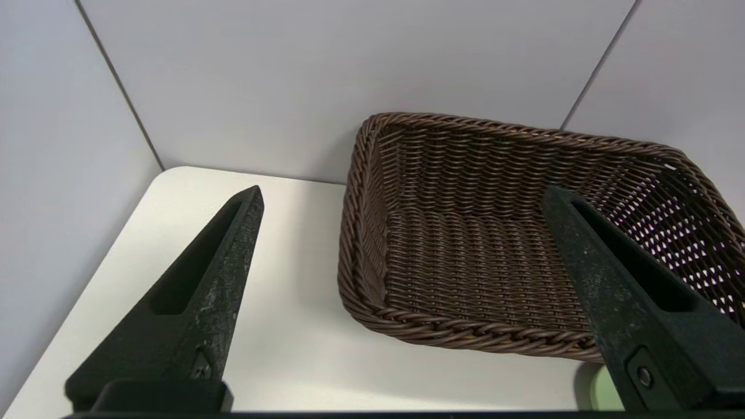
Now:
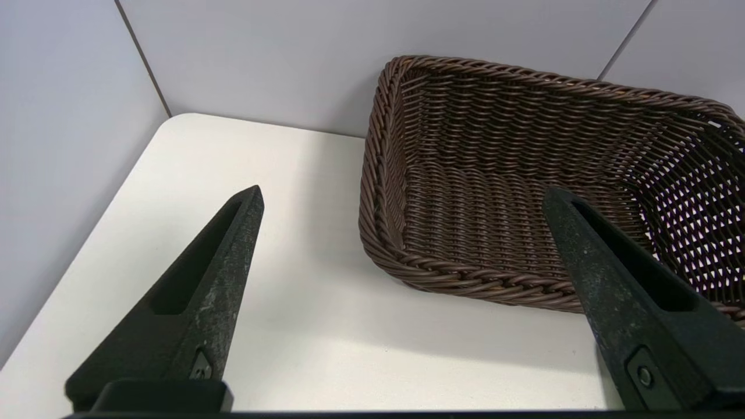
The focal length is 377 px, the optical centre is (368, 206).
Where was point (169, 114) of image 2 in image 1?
[162, 167]
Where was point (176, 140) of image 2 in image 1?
[168, 193]
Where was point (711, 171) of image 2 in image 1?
[671, 210]
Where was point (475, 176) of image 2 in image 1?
[454, 219]
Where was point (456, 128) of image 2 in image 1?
[433, 176]
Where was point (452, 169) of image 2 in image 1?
[432, 213]
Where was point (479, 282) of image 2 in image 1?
[452, 332]
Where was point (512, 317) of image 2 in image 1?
[492, 358]
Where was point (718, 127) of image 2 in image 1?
[673, 169]
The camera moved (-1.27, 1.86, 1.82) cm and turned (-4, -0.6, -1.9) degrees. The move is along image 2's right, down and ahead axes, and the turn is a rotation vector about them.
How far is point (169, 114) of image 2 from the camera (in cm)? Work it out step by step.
In image 1: (162, 167)
Lens distortion: small
Corrected for the turn = (162, 167) rotated by (4, 0.6, 1.9) degrees = (167, 134)
Disparity in y = 134 - 114 = 20 px
Pixels from centre = 134 - 206 = -72 px
Depth = (focal length * move down - pixels from centre * move ahead) / disparity = (377 * 1.86 - (-72) * 1.82) / 20 = (701.22 - (-131.04)) / 20 = 832.26 / 20 = 41.6 cm
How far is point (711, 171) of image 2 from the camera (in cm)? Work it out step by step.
In image 1: (671, 210)
Lens distortion: small
Corrected for the turn = (671, 210) rotated by (4, 0.6, 1.9) degrees = (678, 194)
Disparity in x = 678 - 711 = -33 px
Pixels from centre = 678 - 368 = 310 px
Depth = (focal length * move right - pixels from centre * move ahead) / disparity = (377 * (-1.27) - 310 * 1.82) / (-33) = (-478.79 - 564.2) / (-33) = -1042.99 / (-33) = 31.6 cm
